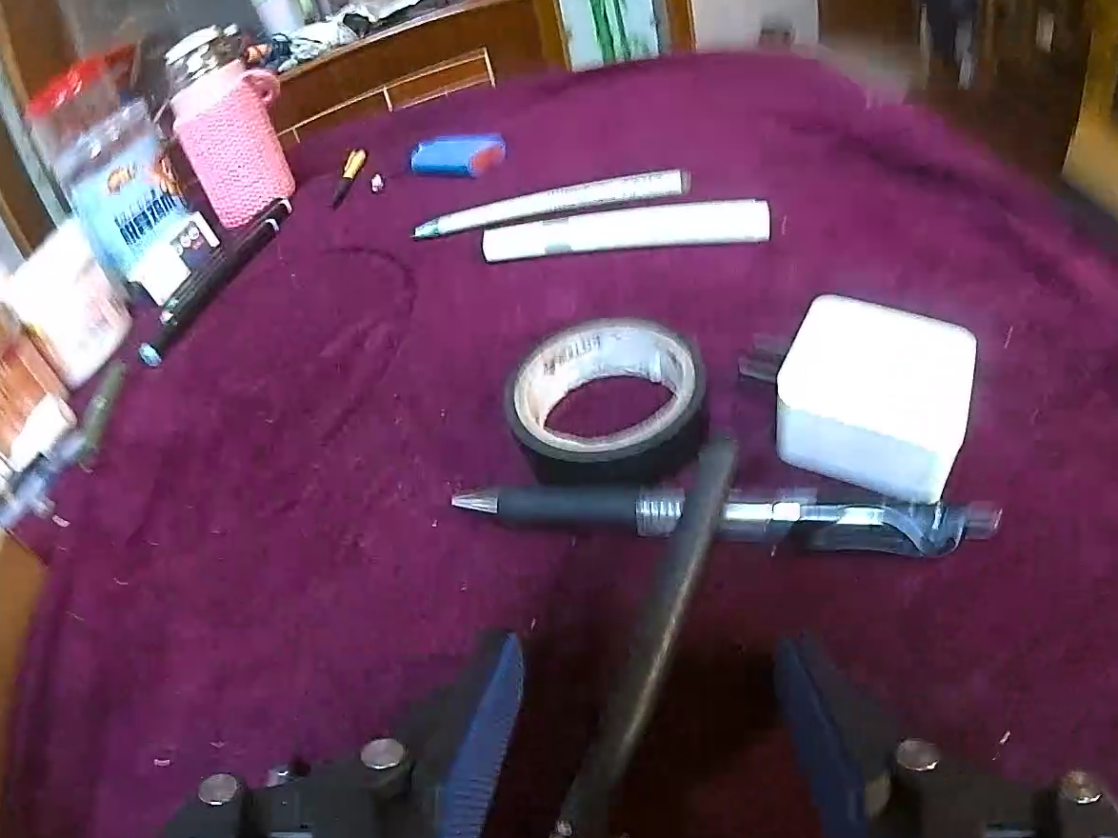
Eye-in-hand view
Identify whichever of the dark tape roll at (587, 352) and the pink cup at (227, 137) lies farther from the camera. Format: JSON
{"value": "pink cup"}

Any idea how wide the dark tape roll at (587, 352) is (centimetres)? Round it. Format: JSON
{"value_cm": 6}

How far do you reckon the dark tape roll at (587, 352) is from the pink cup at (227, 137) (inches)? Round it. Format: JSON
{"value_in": 16}

